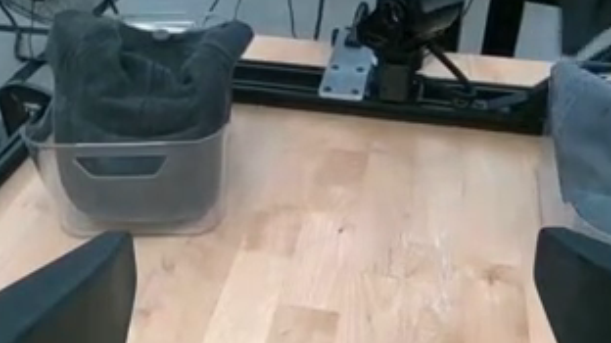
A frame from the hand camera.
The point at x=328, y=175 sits 0.636 meters from the camera.
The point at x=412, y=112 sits 0.710 meters from the camera.
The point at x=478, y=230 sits 0.577 meters from the camera.
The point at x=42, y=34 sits 2.898 meters from the camera.
